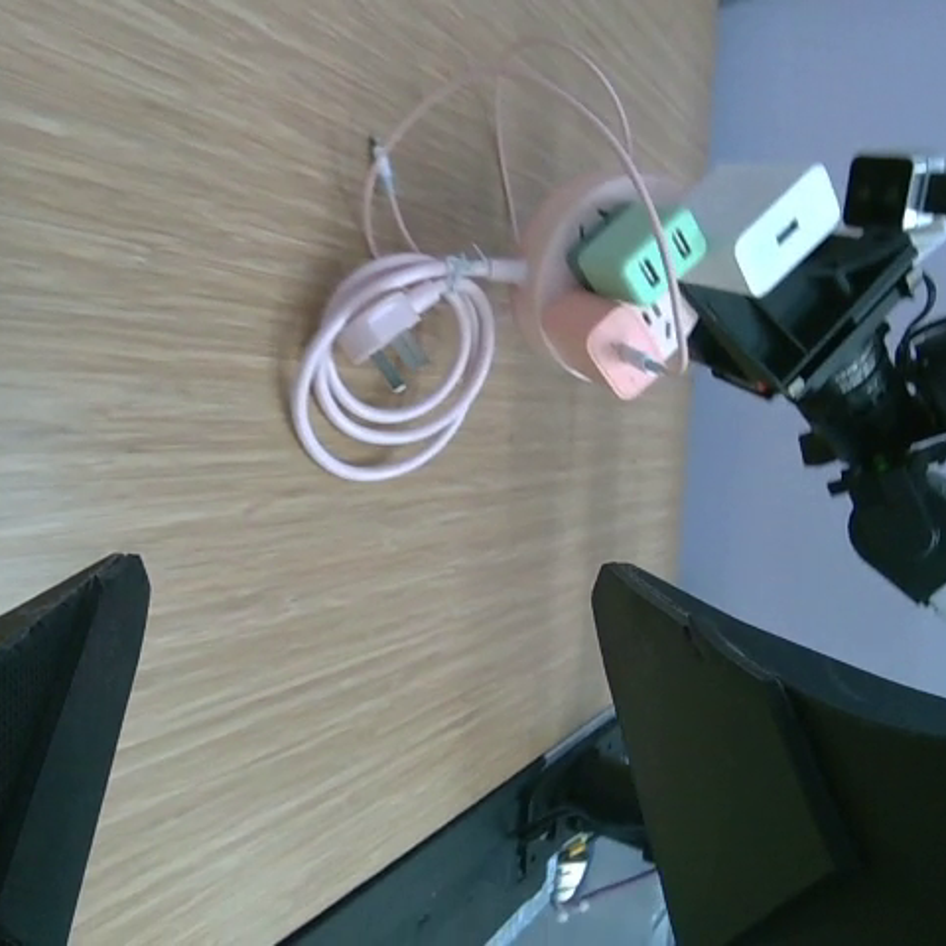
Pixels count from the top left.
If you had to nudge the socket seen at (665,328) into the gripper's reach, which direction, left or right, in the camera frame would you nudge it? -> Left.
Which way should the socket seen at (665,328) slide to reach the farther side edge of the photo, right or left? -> Left.
